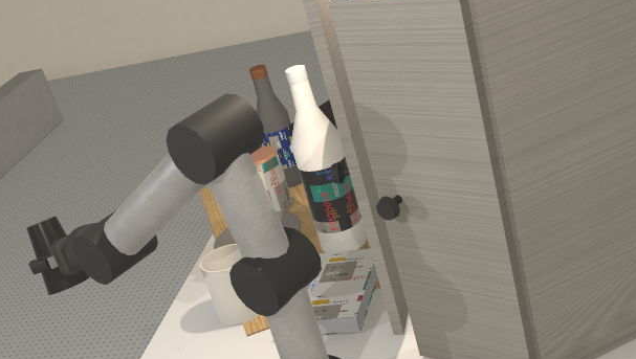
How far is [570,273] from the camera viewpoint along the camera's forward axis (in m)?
1.003

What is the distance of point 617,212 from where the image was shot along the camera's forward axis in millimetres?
1000

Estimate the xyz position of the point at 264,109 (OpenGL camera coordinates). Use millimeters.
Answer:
(-96, 127, -1647)

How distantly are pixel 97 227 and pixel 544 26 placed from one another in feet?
1.953

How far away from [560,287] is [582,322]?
0.062m

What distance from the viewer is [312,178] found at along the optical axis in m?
1.378

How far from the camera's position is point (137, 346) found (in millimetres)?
2591

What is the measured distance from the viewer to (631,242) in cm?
102.1

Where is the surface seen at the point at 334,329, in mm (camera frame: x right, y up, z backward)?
(23, -204, -1238)

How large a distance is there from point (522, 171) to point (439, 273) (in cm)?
17.7

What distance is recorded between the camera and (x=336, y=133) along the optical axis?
1.374 metres

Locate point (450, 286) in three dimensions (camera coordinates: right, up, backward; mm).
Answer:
(152, -123, -1048)

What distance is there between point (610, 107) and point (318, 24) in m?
0.328

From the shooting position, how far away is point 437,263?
1043 mm

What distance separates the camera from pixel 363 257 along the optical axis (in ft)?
4.432

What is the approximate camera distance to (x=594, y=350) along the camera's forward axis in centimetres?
105.4
